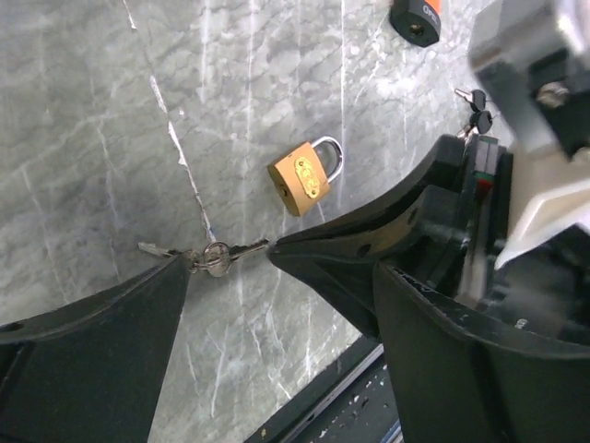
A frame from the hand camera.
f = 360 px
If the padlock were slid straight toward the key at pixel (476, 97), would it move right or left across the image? Right.
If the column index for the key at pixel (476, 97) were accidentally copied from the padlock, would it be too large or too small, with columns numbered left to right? Too small.
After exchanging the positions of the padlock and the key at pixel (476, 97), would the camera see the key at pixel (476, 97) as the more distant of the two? No.
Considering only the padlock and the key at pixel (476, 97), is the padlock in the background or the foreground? The foreground.
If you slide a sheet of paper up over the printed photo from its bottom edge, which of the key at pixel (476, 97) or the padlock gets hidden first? The padlock.
